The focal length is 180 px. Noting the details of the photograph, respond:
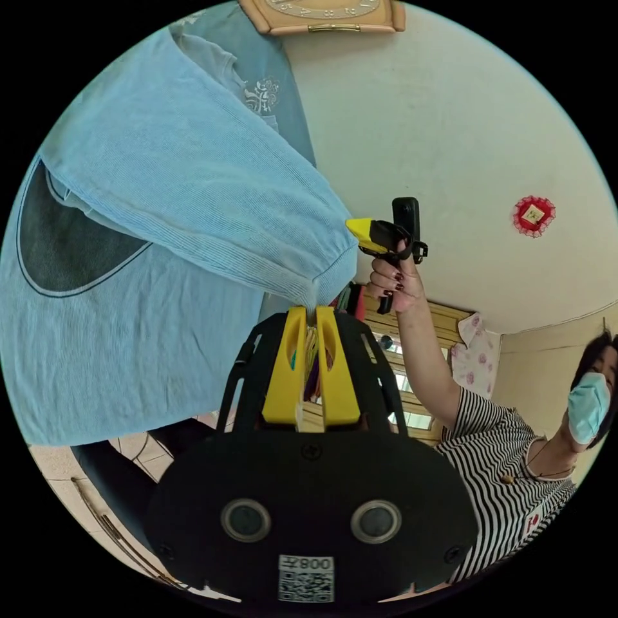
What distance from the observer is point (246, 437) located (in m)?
0.050

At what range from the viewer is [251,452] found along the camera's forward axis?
0.046 m

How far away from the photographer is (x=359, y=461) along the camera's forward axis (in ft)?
0.142

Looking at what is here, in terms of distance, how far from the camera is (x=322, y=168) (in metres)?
0.550

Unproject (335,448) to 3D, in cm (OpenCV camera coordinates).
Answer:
(0.7, 4.2, 4.8)

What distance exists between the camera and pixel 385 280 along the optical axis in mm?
266

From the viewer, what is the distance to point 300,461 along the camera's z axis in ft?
0.145

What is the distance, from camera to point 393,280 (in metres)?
0.263

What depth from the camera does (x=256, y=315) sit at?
1.396 feet

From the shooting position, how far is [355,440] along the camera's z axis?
49 millimetres
